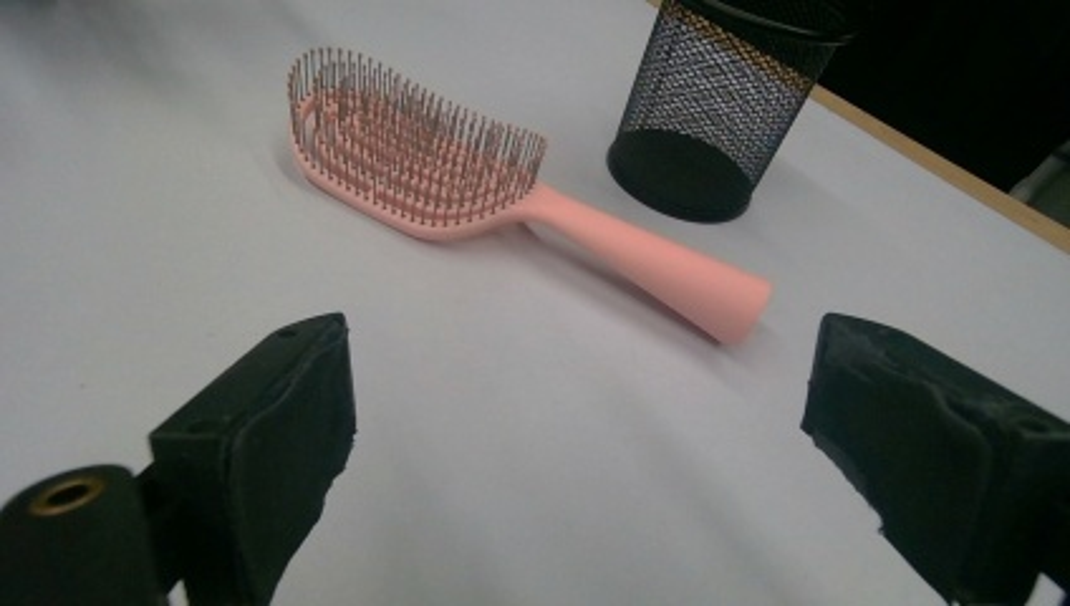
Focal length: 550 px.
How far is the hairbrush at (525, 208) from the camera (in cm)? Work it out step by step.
Real size ≈ 22.6 cm
Edge pixels: (290, 101), (759, 315)
Size in the image = √((759 - 290)² + (315 - 101)²) = 516 px
Depth = focal length × real size / size in the image = 550 × 22.6 / 516 = 24.1 cm
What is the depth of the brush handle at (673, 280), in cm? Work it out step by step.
Real size ≈ 10.2 cm
Edge pixels: (523, 216), (757, 317)
Size in the image = √((757 - 523)² + (317 - 216)²) = 255 px
Depth = focal length × real size / size in the image = 550 × 10.2 / 255 = 22.0 cm
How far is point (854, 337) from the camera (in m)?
0.08
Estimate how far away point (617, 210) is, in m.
0.28
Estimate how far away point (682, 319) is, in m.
0.23
